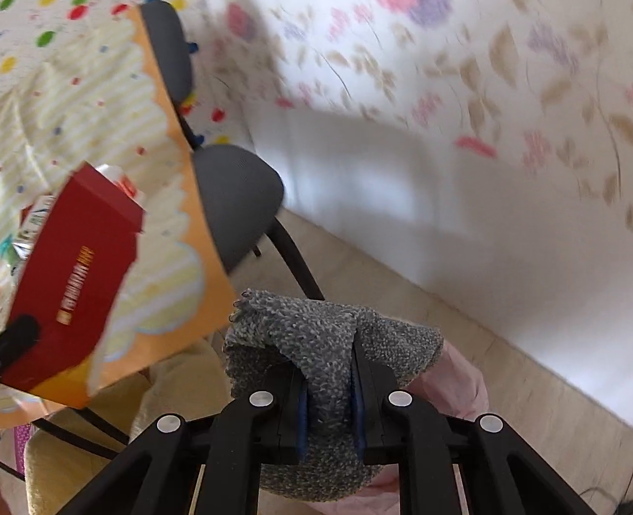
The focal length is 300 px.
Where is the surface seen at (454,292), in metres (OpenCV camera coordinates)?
(0.323, 0.082, 0.651)

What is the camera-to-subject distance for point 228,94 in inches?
32.99

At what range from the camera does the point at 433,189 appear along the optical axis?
52.6cm

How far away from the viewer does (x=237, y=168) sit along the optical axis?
0.361m

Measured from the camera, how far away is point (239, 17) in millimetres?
578

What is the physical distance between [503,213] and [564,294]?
18.9 centimetres

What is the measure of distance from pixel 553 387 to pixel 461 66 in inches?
26.63

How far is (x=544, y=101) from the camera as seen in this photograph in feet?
0.856

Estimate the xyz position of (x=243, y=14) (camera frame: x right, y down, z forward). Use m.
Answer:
(-0.192, -0.620, 0.565)

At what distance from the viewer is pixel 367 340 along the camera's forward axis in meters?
0.114

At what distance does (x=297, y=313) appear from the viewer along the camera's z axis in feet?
0.326

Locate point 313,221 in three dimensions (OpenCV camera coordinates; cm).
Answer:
(-0.9, -12.0, 98.9)

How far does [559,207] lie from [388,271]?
20.20 inches

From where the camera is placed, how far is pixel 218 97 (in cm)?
82.4

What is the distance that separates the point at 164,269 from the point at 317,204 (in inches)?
26.50

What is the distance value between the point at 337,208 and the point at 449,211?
363 millimetres

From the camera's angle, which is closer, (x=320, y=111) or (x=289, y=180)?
(x=320, y=111)

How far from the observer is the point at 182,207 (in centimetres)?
33.2

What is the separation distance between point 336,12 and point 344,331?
1.824 ft

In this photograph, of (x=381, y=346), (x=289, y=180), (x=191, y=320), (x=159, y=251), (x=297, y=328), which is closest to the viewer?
(x=297, y=328)

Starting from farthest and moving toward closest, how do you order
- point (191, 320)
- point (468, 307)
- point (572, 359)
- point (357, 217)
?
point (357, 217) > point (468, 307) > point (572, 359) > point (191, 320)

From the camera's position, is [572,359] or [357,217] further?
[357,217]

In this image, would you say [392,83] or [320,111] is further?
[320,111]
